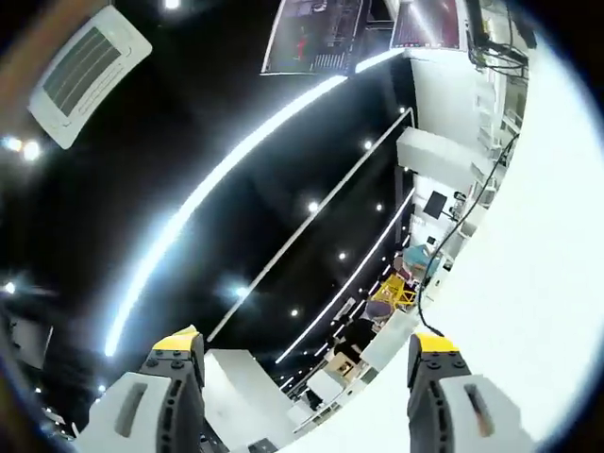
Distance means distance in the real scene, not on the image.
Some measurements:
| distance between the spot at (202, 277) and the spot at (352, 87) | 3.80 meters. |
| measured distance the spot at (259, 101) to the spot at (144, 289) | 2.70 meters. |
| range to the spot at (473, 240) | 0.61 meters. |
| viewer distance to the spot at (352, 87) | 2.52 meters. |
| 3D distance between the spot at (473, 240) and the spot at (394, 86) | 4.33 meters. |
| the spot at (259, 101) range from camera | 1.84 meters. |
